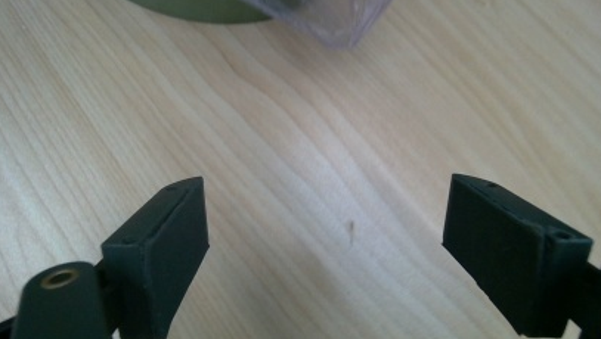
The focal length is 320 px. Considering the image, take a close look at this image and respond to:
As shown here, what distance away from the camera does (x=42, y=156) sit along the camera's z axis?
12.7 cm

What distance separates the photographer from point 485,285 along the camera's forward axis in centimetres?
7.8

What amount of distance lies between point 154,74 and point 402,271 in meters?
0.149

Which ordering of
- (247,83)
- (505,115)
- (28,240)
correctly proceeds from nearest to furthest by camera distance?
1. (28,240)
2. (247,83)
3. (505,115)

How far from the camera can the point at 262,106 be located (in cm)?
16.0

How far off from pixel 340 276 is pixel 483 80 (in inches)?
6.25

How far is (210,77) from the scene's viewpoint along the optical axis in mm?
159

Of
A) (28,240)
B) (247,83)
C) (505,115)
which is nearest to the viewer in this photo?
(28,240)

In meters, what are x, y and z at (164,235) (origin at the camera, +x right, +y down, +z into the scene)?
(-0.029, 0.014, 0.067)

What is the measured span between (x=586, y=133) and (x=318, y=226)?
19.9 cm

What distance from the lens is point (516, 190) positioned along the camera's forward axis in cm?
18.1

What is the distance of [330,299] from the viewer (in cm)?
13.5

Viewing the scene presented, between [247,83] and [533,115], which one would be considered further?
[533,115]

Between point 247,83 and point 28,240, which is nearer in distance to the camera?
point 28,240

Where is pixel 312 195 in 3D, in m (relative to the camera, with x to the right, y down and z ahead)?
(0.005, 0.012, 0.150)

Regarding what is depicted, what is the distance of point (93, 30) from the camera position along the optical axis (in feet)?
0.499

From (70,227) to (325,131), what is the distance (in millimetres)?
117

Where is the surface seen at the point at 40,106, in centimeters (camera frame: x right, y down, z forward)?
(-11.0, -2.7, 13.4)

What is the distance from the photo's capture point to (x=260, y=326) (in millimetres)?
125

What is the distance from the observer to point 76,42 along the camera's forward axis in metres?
0.148

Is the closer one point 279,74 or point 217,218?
point 217,218

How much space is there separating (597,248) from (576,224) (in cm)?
1.6

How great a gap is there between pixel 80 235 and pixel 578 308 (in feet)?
0.489
